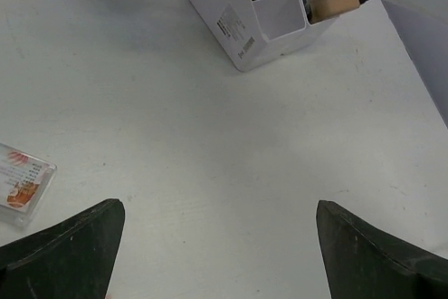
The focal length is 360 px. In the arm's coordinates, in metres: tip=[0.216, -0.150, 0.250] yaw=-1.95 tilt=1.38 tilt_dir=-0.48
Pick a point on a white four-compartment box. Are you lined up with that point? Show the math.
White four-compartment box: at (220, 1)
Going straight down, the gripper lands at: (112, 284)
Offset right in the picture: about 0.073 m
Offset up in the picture: about 0.362 m
Picture right, in the arm's axes = (cos(yaw), sin(yaw)) = (cos(-1.95), sin(-1.95)) = (-0.370, -0.929)
Picture up, in the arm's axes = (-sin(yaw), cos(yaw)) = (0.929, -0.370)
Move = offset right * picture right + offset up * picture up = 0.073 * (-0.370, -0.929) + 0.362 * (0.929, -0.370) = (0.309, -0.202) m
Target = tip + move = (0.216, -0.150) + (0.309, -0.202) = (0.525, -0.352) m
Length of the move = sqrt(0.309^2 + (-0.202)^2) = 0.369 m
Lined up (within 0.02 m)? 0.369 >= 0.02, so no
